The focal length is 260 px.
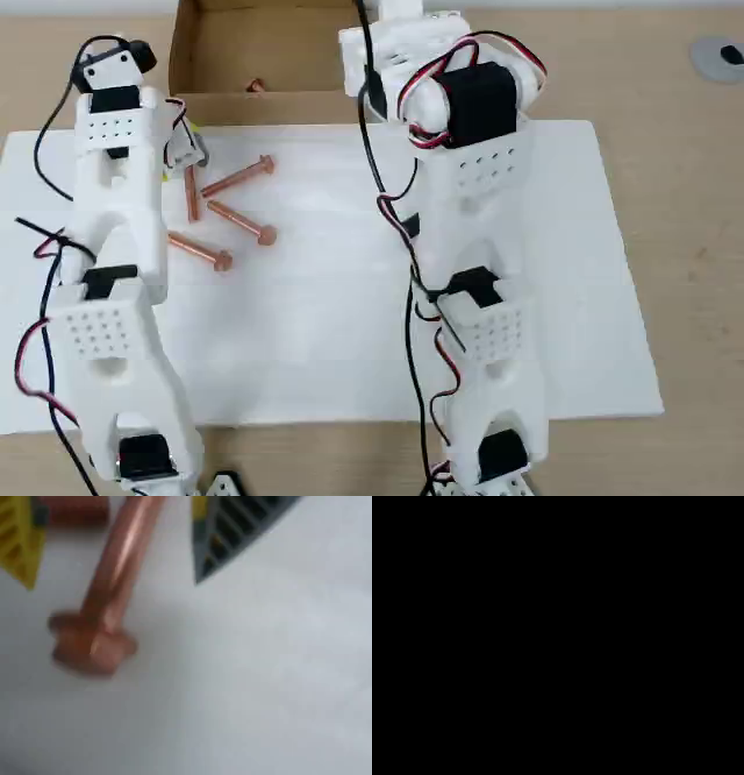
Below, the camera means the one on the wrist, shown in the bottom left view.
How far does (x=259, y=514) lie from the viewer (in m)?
0.068

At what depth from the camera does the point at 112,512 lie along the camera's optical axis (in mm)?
116

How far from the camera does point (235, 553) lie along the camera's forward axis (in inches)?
3.23

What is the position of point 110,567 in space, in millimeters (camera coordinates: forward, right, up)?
(104, -27, 25)

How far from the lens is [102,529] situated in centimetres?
11.9

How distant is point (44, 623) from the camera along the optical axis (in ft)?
0.421

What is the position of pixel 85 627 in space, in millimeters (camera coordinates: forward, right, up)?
(101, -36, 2)

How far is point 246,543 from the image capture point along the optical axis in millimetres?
77

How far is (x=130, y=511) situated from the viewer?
0.103 meters

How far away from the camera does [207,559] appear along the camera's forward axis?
90 mm

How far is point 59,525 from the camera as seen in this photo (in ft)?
0.383
